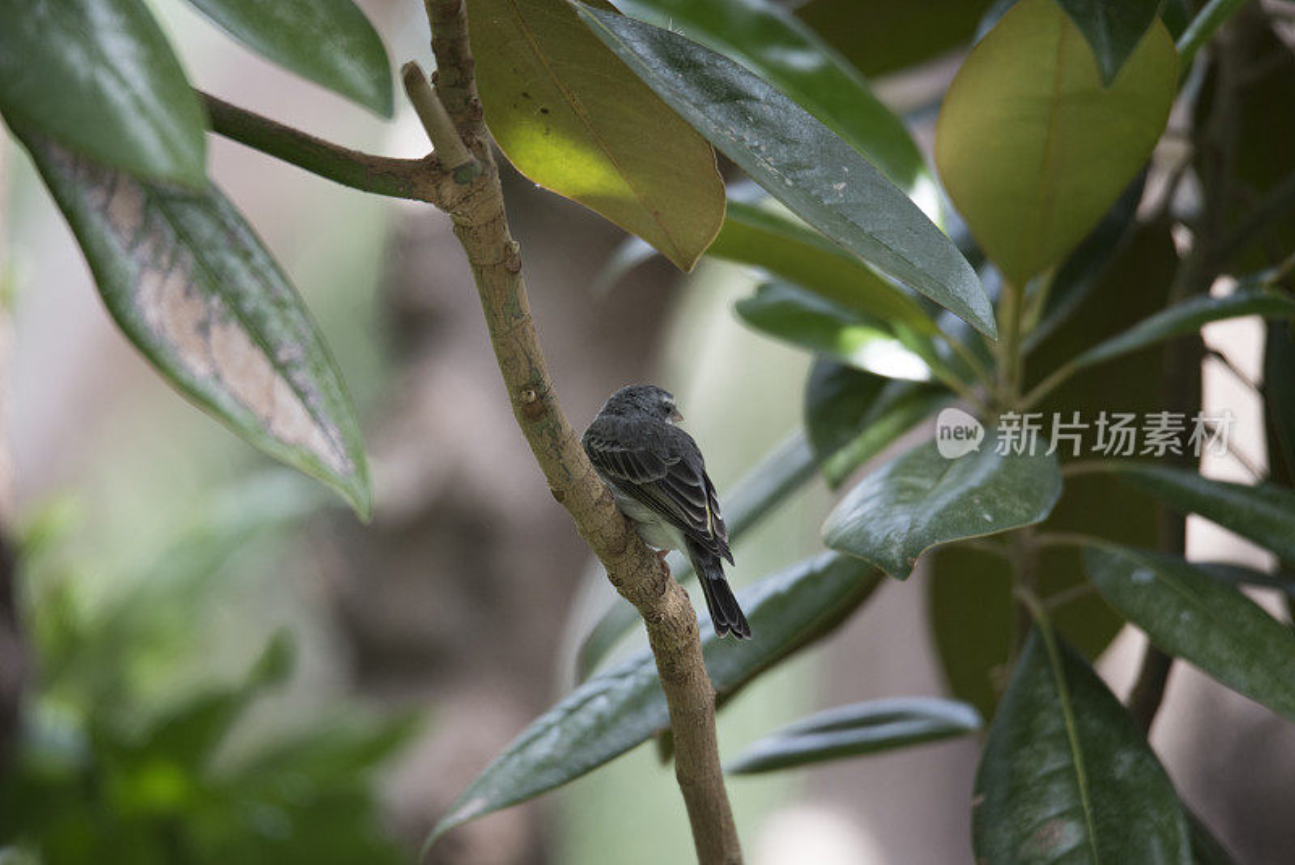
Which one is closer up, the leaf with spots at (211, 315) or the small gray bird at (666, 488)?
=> I'd say the leaf with spots.
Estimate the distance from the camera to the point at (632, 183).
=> About 66.9 centimetres.
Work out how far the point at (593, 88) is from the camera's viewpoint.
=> 65.9 centimetres from the camera.
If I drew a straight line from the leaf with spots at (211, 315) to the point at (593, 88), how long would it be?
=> Close to 15.8 centimetres.
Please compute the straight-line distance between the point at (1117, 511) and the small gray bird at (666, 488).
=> About 42.4 centimetres apart.
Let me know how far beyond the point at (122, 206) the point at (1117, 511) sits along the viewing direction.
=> Around 43.1 centimetres deeper.
